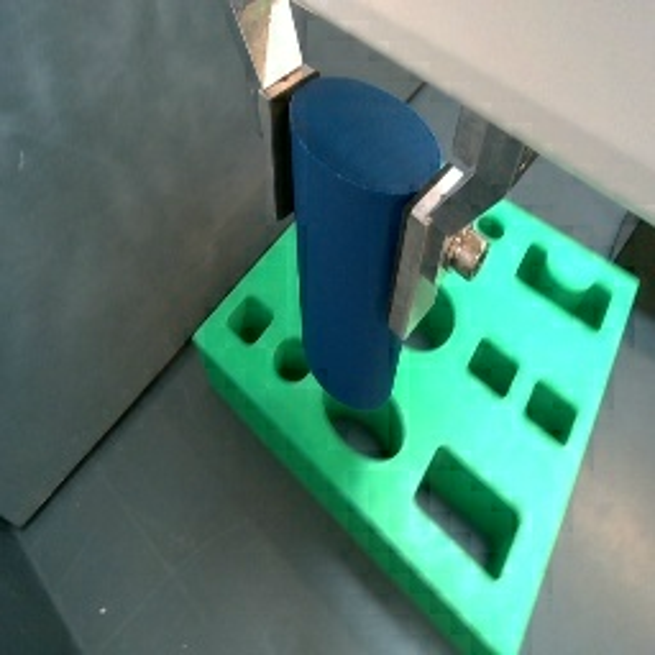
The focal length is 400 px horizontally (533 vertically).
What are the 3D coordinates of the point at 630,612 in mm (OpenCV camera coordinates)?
(187, 127, 239)

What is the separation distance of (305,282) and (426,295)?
4.8 centimetres

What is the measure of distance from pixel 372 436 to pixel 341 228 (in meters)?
0.180

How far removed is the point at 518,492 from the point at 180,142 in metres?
0.300

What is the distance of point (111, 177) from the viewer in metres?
0.287

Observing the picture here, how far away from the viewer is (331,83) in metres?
0.141

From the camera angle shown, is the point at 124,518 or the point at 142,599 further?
the point at 124,518

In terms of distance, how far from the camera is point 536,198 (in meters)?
0.402

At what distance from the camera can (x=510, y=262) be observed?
0.299m

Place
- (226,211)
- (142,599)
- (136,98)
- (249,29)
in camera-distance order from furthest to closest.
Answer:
(226,211)
(136,98)
(142,599)
(249,29)

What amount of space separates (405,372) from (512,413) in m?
0.067

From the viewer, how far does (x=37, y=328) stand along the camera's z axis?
0.261 metres

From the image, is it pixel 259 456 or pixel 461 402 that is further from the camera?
pixel 259 456

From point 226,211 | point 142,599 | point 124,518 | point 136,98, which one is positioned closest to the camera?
point 142,599

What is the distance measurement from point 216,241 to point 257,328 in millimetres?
74

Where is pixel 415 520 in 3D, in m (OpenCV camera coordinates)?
(0.052, 0.078, 0.217)

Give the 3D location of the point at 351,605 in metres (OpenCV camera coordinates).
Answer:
(0.019, 0.125, 0.242)

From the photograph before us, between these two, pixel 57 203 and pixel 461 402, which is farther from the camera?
pixel 57 203

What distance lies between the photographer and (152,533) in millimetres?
262

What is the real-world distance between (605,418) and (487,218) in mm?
143

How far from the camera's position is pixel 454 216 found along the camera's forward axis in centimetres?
11.0

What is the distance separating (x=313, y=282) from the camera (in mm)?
154

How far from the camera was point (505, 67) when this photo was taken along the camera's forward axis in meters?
0.064
